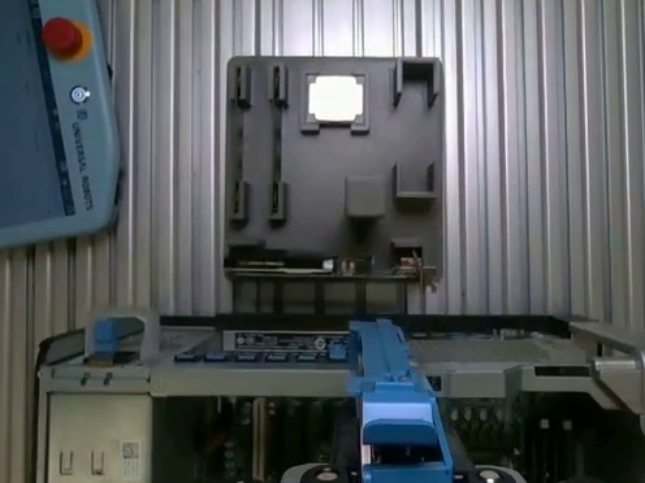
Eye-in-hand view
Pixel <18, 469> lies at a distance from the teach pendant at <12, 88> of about 35.8 centimeters.
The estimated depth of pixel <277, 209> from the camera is 47.2 centimeters.
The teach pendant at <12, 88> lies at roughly 47.6 centimeters from the camera.
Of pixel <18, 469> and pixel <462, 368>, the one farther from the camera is pixel <18, 469>.
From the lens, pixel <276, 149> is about 48.4 centimeters away.
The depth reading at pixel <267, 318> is 47.7 centimeters.
